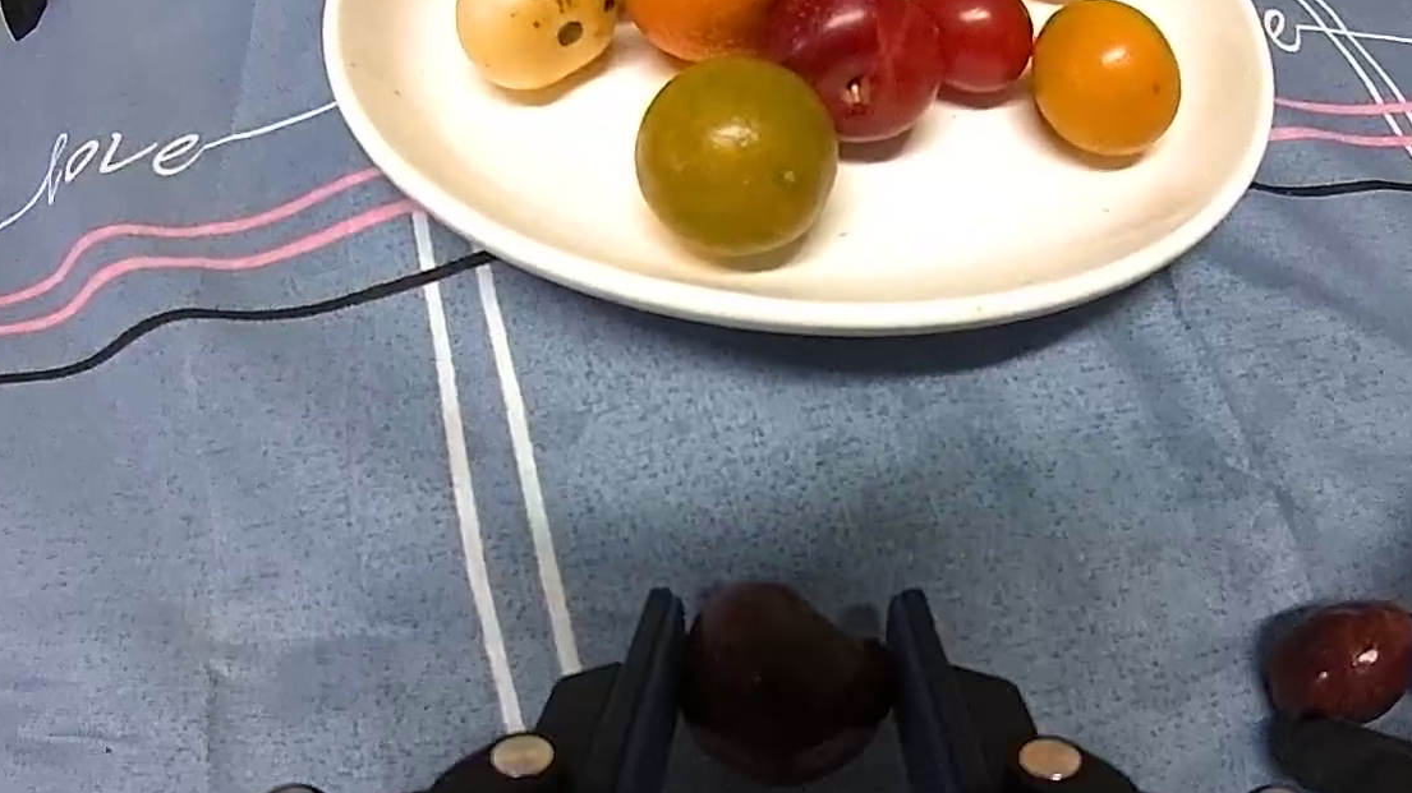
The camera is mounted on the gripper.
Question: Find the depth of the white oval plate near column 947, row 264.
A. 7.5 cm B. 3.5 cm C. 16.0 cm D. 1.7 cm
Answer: C

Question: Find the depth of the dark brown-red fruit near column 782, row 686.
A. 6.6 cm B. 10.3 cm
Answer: B

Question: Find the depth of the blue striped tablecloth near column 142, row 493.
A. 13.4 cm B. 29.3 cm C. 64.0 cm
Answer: A

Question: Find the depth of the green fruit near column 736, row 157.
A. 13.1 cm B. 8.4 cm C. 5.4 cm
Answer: A

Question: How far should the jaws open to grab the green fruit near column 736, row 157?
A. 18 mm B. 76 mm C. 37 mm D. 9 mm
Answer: C

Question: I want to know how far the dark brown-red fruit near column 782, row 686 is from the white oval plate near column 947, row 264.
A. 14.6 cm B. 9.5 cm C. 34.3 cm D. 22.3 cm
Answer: B

